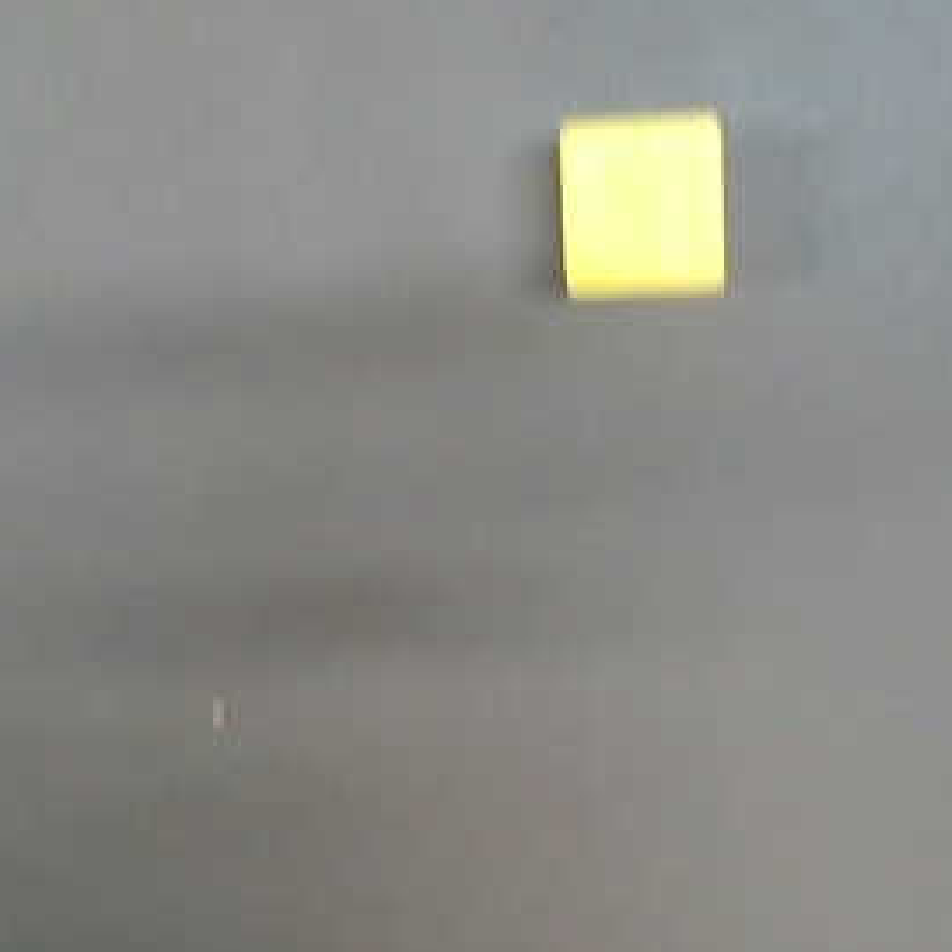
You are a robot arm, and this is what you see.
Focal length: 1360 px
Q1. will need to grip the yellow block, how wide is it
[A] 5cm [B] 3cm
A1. A

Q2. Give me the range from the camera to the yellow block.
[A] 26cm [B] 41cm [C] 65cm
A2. B

